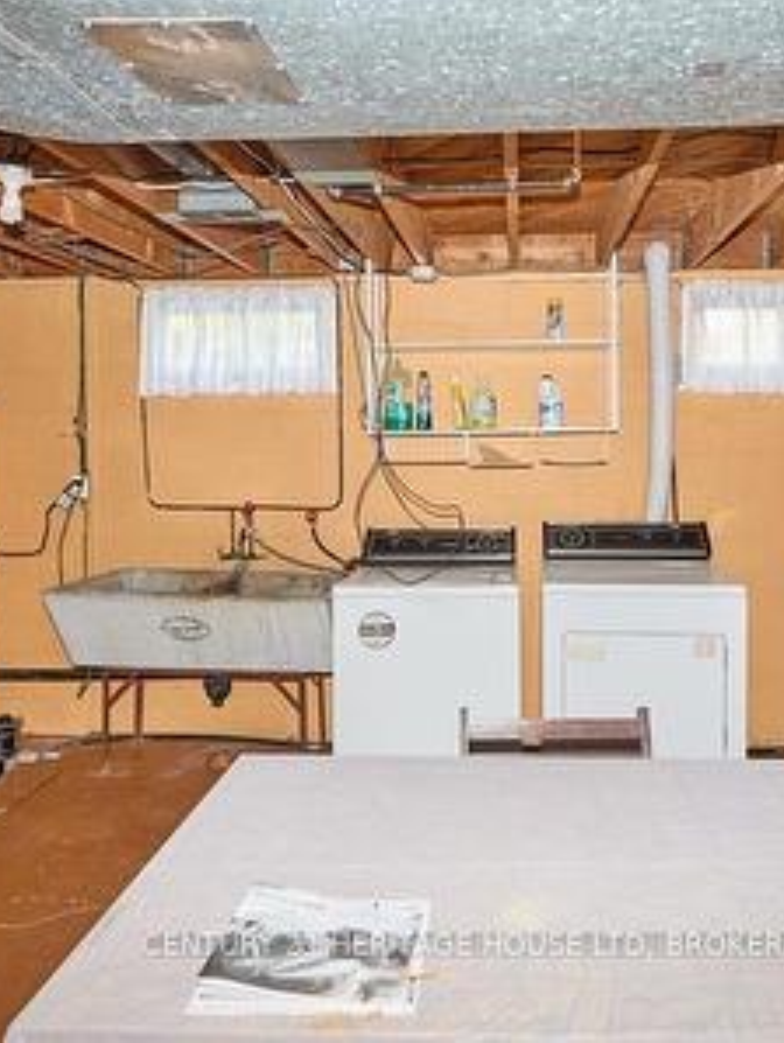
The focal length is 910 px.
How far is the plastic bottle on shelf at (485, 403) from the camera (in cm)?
419.9
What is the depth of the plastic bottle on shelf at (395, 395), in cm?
418.4
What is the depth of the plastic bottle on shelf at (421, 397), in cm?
420.9
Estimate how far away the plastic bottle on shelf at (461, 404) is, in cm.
422.7
